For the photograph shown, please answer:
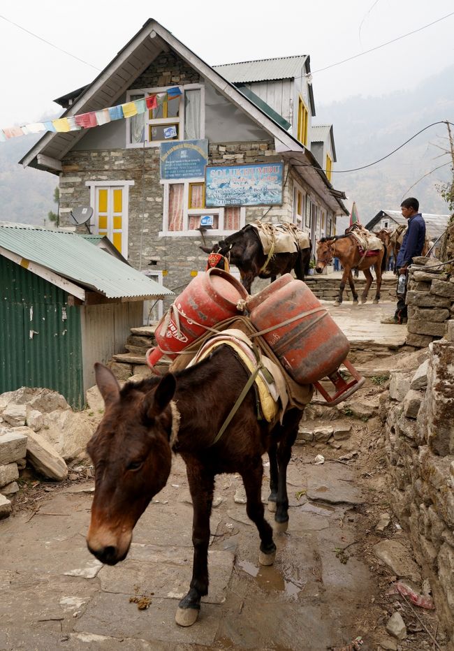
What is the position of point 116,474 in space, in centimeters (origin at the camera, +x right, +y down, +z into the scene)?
(-52, 70, 218)

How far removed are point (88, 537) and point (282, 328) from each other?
212 cm

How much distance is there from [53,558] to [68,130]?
10641 mm

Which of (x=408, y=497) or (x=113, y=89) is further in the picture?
(x=113, y=89)

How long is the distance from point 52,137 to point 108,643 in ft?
42.2

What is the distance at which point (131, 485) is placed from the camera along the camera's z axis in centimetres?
222

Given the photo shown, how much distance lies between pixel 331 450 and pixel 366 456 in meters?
0.49

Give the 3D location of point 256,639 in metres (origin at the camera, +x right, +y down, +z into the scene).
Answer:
(0.19, 2.06, 3.05)

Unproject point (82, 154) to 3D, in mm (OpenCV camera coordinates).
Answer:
(-4239, -5019, 13648)

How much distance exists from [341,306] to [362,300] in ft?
3.40

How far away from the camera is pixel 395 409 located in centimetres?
488

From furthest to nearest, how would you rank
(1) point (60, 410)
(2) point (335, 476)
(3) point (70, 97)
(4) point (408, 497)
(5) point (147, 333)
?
1. (3) point (70, 97)
2. (5) point (147, 333)
3. (1) point (60, 410)
4. (2) point (335, 476)
5. (4) point (408, 497)

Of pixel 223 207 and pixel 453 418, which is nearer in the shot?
pixel 453 418

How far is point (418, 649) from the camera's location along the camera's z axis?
288cm

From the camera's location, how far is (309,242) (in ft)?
35.4

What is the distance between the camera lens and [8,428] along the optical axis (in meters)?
5.94

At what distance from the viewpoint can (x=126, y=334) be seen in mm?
9492

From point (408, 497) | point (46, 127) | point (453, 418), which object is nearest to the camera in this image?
point (453, 418)

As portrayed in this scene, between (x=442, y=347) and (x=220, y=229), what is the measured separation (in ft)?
32.8

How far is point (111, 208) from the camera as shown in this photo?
13414 millimetres

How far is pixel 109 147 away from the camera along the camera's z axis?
44.0ft

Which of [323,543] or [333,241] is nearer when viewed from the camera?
[323,543]

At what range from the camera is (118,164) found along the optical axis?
13352 mm
